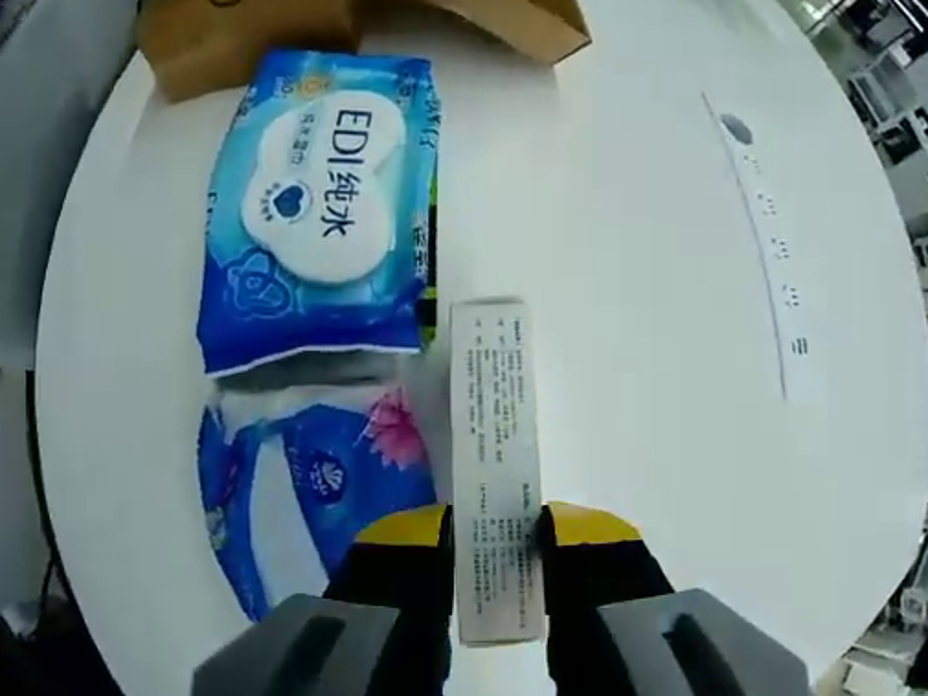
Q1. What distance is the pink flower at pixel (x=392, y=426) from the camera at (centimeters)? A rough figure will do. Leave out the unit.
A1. 14

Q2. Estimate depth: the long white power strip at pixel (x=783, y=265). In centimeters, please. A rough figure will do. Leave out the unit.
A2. 26

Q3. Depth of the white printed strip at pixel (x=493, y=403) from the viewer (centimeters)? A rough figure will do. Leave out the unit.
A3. 12

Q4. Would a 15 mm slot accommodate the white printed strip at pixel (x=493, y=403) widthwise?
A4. No

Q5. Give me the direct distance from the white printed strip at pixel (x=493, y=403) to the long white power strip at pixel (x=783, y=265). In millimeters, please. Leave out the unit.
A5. 294

